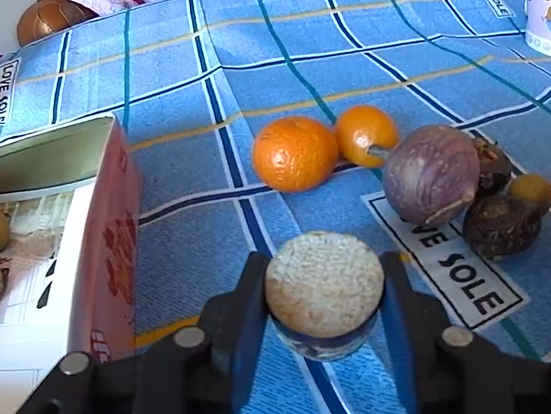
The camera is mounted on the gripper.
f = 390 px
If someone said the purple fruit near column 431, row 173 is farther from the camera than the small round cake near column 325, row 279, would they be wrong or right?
right
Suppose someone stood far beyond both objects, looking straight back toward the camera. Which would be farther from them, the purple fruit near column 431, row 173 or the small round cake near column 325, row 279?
the small round cake
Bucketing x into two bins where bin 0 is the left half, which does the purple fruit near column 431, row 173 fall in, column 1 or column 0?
column 1
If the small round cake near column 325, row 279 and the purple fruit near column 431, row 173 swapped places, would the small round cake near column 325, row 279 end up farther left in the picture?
no
